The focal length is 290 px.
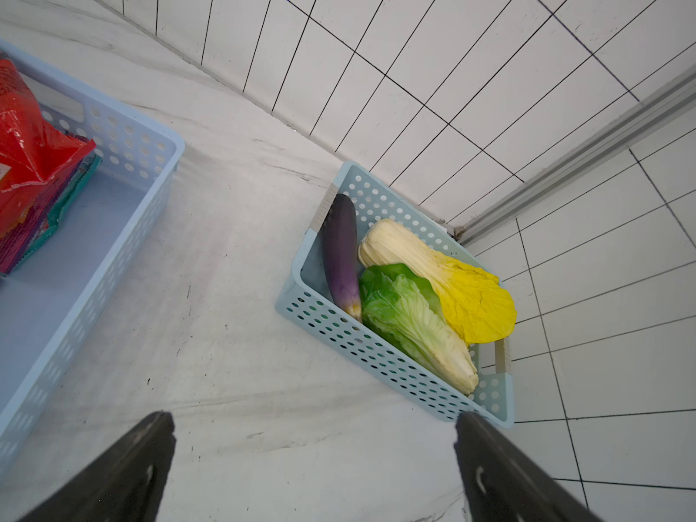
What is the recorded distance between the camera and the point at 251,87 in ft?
1.625

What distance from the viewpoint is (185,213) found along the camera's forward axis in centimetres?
32.0

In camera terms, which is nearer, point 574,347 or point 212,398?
point 212,398

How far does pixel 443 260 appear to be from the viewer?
41.6 cm

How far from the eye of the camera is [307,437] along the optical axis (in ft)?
0.957

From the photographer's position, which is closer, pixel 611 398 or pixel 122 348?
pixel 122 348

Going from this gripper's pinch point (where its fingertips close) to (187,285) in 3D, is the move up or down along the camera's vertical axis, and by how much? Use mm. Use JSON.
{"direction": "up", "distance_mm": 27}

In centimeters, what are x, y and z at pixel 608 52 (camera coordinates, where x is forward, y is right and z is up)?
(41.3, 32.6, 24.6)

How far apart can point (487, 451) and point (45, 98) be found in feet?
1.289

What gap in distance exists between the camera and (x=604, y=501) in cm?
33.8

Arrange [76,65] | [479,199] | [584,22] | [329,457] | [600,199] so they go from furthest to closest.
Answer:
[479,199] → [600,199] → [584,22] → [76,65] → [329,457]

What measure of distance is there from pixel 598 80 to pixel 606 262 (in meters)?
0.228

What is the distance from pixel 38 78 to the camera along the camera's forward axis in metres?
0.221

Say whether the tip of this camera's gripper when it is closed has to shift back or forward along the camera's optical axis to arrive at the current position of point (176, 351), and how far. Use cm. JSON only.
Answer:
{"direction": "forward", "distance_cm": 16.3}

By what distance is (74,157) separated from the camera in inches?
7.72

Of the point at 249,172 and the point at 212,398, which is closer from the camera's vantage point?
the point at 212,398

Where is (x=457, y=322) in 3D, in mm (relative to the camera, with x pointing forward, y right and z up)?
(389, 136, -73)

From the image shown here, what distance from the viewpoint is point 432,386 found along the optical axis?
0.333 metres

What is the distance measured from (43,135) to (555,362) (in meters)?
0.595

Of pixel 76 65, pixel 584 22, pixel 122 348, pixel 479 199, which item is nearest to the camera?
pixel 122 348

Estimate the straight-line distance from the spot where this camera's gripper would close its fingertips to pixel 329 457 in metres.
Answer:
0.243

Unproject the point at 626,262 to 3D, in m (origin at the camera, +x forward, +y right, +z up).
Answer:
(0.416, 0.348, -0.002)

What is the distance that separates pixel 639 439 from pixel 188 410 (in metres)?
0.450

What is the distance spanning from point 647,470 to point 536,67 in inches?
17.80

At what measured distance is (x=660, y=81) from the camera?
1.414 feet

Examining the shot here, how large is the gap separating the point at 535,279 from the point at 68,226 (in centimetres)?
62.5

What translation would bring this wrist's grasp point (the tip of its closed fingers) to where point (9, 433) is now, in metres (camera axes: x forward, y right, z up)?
(0.046, -0.178, -0.039)
